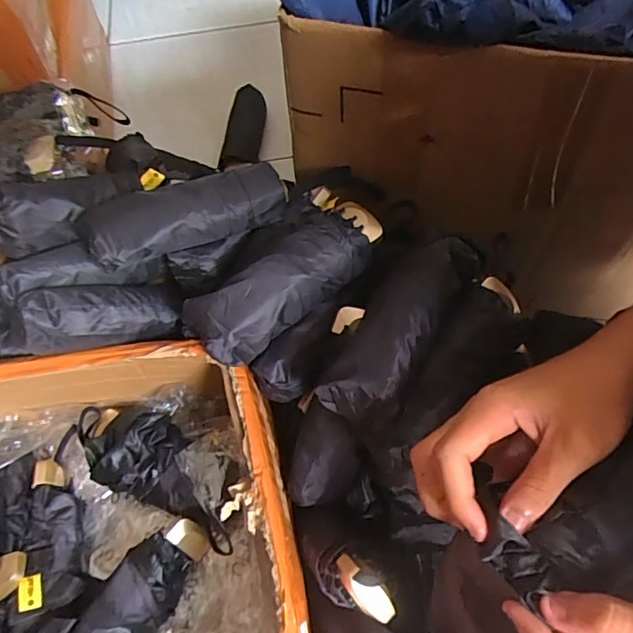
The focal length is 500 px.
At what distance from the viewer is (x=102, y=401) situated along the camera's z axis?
0.519m

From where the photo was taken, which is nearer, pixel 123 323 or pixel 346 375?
pixel 346 375

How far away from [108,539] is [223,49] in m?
0.840

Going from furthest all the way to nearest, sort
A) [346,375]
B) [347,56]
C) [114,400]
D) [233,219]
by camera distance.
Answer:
[114,400]
[233,219]
[347,56]
[346,375]

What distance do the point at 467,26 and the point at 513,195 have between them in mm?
167

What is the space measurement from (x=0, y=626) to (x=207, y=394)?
0.260 metres

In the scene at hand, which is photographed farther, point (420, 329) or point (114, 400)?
point (114, 400)

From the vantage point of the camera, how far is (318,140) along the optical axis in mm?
457

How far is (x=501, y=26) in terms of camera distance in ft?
1.087

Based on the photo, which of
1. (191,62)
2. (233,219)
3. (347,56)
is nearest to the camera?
(347,56)

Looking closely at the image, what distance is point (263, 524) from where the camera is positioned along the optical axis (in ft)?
1.115

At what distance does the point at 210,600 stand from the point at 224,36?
0.942 meters

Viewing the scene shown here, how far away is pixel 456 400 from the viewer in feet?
1.228

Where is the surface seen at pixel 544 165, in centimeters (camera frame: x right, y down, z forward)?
(18.9, -12.5, 41.0)

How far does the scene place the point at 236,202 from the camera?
0.417 m

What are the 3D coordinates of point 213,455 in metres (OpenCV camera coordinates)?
(-0.101, 0.136, 0.484)

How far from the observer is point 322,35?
14.59 inches

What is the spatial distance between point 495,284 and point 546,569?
22.5cm

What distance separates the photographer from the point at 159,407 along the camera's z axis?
0.513 metres

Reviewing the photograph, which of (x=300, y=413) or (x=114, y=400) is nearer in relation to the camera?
(x=300, y=413)

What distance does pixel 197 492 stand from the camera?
47.2 centimetres

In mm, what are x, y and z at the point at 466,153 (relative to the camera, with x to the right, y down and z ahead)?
(127, -137, 417)

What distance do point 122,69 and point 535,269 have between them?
781 millimetres
